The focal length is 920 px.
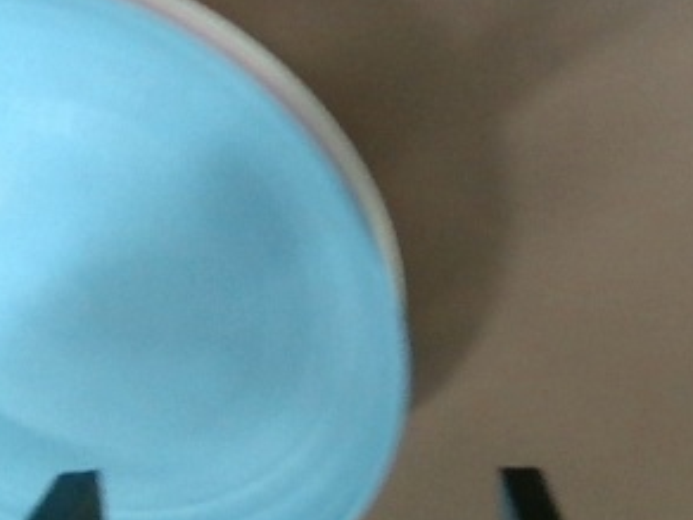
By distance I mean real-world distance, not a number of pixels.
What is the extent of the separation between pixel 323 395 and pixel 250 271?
0.134 ft

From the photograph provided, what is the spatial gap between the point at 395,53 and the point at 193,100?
2.15 inches

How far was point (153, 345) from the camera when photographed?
26.7 cm

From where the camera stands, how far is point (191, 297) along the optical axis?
256mm

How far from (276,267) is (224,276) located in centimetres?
1.6

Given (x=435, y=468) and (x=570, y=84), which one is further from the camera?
(x=435, y=468)

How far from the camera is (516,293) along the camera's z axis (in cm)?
27.6

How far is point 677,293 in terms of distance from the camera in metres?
0.269

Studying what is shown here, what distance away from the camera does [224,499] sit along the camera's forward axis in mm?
281

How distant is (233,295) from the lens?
25.4 centimetres

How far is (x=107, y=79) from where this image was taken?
223 millimetres

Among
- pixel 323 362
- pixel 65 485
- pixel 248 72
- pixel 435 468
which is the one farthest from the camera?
pixel 435 468

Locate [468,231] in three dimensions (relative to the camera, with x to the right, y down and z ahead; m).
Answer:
(0.035, -0.008, 0.265)

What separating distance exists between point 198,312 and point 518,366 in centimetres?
10.2

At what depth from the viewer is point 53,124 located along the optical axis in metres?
0.233

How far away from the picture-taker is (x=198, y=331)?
26.2 centimetres

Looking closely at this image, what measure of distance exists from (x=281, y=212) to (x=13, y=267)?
8.2 centimetres

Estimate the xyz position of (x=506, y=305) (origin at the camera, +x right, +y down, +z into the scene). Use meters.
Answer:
(0.048, 0.013, 0.278)

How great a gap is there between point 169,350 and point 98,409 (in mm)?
33

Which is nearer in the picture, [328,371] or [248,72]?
[248,72]

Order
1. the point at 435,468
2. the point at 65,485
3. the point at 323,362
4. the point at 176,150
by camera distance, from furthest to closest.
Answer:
the point at 435,468, the point at 323,362, the point at 176,150, the point at 65,485

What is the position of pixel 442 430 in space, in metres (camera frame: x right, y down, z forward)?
(0.032, 0.055, 0.308)

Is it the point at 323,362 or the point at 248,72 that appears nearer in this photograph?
the point at 248,72
